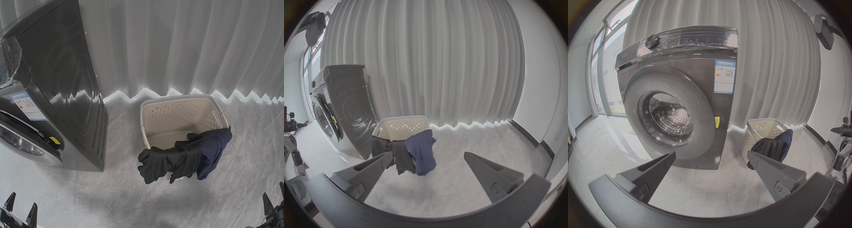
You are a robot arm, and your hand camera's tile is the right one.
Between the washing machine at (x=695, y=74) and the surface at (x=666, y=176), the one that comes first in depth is the washing machine at (x=695, y=74).
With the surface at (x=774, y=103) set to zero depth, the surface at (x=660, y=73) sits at -60.7 centimetres.
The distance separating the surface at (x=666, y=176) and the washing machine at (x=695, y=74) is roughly 72.3 centimetres.
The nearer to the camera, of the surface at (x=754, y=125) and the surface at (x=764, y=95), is the surface at (x=754, y=125).
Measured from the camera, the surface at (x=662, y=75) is 23.8 centimetres away.
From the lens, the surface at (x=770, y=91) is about 83.2 centimetres away.
